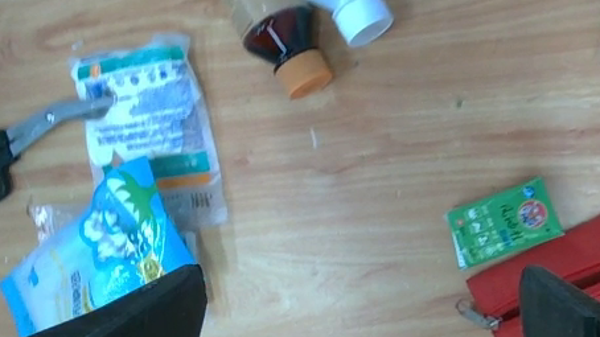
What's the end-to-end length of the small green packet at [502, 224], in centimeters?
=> It's 5.7 cm long.
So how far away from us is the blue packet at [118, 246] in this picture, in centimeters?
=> I'd say 34.6 cm.
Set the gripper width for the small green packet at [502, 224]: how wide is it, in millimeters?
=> About 34 mm across.
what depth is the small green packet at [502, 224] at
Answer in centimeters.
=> Its depth is about 31.5 cm.
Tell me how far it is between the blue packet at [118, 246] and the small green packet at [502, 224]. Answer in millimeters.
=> 231 mm
